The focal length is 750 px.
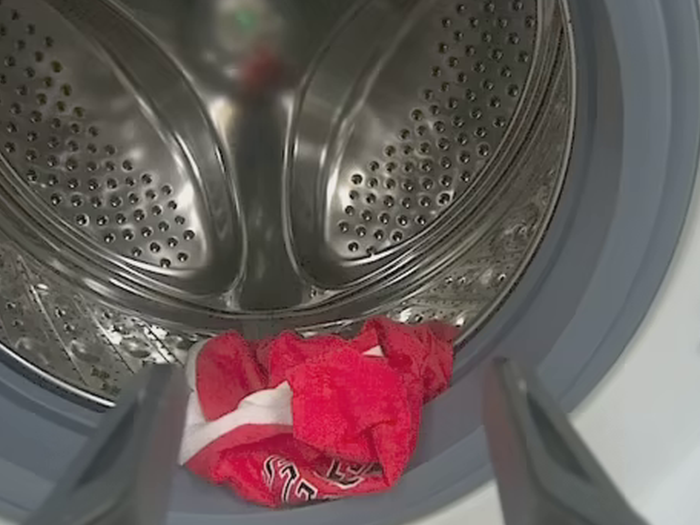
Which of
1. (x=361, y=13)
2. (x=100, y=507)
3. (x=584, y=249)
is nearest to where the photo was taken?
(x=100, y=507)

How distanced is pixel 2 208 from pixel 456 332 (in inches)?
17.37

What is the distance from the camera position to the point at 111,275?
675 mm

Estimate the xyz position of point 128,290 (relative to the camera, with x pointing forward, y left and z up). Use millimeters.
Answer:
(680, 201, -28)

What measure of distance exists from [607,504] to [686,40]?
20.9cm

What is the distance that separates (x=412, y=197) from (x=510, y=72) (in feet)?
0.423

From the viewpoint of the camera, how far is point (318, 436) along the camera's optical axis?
307mm

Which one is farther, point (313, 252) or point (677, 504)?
point (313, 252)

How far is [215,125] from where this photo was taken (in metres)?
0.615

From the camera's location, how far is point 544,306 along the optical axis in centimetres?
31.1

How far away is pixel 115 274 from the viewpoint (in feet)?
2.221

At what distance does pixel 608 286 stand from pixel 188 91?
1.375 feet

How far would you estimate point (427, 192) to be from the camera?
0.660m

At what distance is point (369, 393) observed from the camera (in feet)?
1.025

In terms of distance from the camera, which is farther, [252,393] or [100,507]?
[252,393]

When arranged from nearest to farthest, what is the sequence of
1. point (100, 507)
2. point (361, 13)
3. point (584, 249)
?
point (100, 507), point (584, 249), point (361, 13)

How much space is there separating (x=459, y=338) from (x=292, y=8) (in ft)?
1.070

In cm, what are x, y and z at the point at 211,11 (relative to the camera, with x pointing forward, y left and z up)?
(58.0, 10.4, 18.9)

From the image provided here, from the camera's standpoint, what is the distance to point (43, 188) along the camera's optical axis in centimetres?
64.1

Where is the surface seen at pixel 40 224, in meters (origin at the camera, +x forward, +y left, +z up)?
(0.652, 0.269, 0.032)

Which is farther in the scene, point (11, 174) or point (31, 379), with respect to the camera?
point (11, 174)

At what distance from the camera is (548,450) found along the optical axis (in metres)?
0.087

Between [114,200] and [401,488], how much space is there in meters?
0.425
